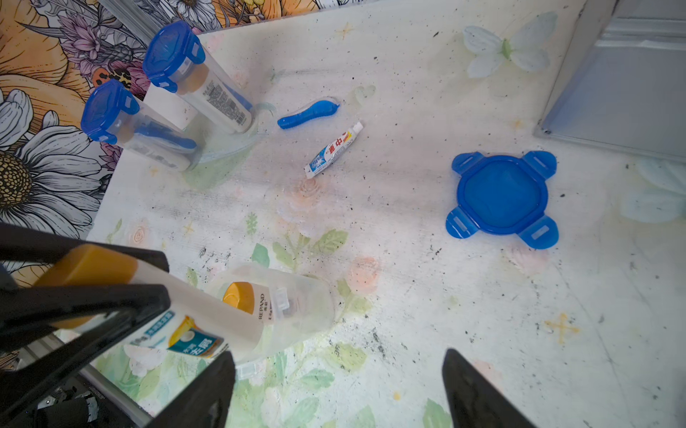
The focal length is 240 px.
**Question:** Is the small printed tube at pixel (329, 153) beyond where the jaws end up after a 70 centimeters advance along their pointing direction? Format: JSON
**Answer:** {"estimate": false}

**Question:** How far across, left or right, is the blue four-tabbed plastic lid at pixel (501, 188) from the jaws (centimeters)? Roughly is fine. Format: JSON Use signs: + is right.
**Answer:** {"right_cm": 18}

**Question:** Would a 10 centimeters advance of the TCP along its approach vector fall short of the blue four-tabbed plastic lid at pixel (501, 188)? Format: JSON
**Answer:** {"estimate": true}

